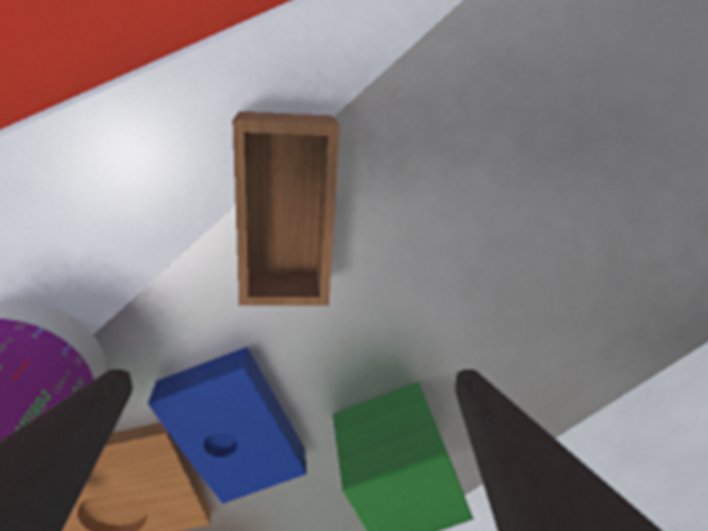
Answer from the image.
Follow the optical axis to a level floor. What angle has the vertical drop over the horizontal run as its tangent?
About 64°
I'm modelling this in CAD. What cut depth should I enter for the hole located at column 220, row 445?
About 7 mm
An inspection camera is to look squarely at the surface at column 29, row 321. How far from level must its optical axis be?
About 1°
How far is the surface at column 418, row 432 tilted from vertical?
About 0°
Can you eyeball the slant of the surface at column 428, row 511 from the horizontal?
About 0°
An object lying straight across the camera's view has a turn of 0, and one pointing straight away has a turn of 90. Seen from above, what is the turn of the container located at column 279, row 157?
About 86°
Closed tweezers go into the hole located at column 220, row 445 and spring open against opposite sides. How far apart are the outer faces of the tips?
About 17 mm
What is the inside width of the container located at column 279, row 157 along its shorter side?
About 29 mm
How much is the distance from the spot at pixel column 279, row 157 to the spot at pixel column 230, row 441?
About 147 mm
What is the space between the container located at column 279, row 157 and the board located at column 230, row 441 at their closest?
About 38 mm
